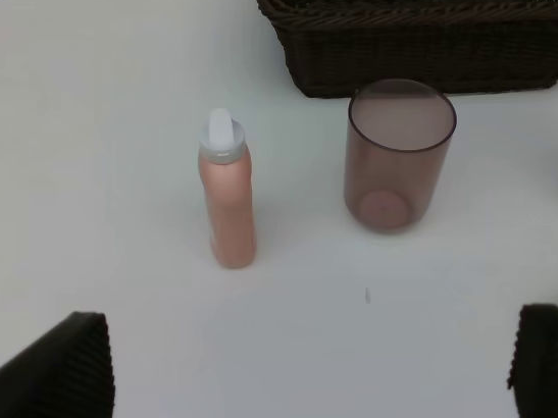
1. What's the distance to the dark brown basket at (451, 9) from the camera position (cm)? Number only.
46.7
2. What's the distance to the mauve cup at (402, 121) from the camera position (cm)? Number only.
43.8
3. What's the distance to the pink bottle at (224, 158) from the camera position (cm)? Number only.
37.1
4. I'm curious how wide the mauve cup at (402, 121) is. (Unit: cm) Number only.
6.4
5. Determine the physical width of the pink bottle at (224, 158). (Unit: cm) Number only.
2.9
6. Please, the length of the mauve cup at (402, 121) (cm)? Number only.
10.7
